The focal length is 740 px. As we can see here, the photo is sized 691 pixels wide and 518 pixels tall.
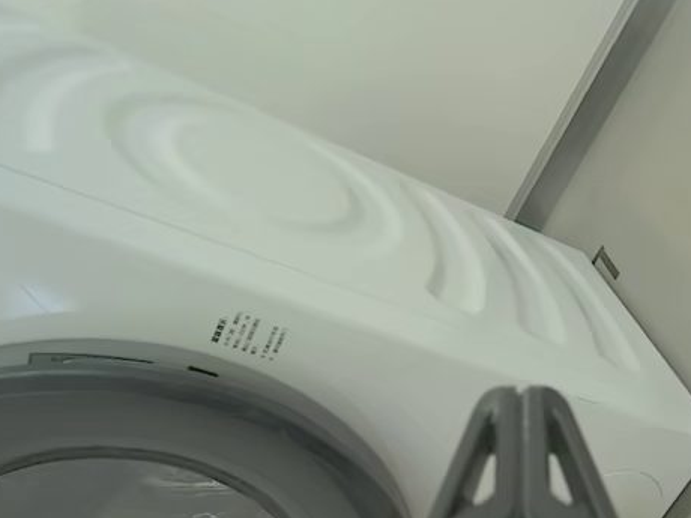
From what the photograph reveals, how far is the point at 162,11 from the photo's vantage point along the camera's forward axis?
108.3 cm

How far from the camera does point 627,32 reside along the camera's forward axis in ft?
3.526

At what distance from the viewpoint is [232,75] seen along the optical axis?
1.101m

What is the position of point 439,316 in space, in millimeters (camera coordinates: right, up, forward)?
(72, -45, 588)

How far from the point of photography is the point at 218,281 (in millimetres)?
526

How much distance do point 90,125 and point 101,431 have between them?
0.864 ft

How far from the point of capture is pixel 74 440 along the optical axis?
535 mm

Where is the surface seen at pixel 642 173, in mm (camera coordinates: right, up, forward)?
(393, 119, 970)

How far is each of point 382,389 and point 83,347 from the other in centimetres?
20.4

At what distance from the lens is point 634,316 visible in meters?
0.839

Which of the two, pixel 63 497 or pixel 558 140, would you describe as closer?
pixel 63 497

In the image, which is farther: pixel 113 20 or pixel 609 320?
pixel 113 20

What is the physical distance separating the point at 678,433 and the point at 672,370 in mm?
151

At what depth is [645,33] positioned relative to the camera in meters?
1.076

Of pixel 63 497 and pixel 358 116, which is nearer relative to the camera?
pixel 63 497

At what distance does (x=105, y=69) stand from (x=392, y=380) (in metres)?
0.461

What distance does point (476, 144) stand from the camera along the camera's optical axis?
1111 mm

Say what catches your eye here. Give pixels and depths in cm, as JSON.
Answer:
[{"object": "machine", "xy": [29, 239], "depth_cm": 51.7}]
